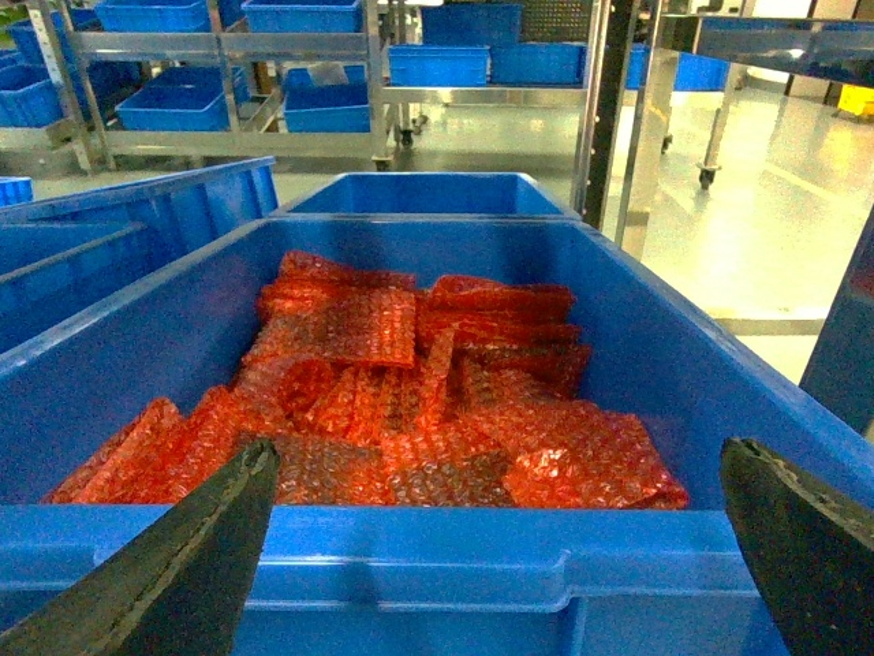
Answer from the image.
The gap from the gripper tips to the big blue bin at (374, 581) is around 6 cm.
